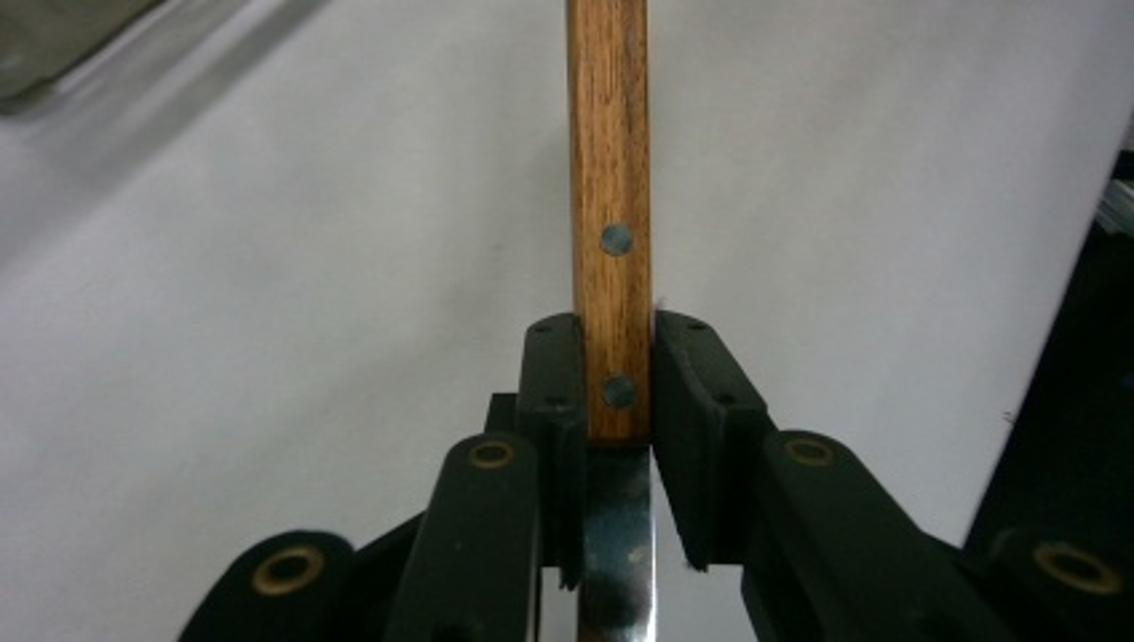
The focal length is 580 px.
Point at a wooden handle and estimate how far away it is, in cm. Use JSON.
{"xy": [600, 49], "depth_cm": 9.0}
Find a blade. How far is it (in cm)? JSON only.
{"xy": [616, 597], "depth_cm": 8.3}
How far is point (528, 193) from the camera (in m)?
0.147
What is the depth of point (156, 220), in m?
0.128
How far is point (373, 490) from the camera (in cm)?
12.4
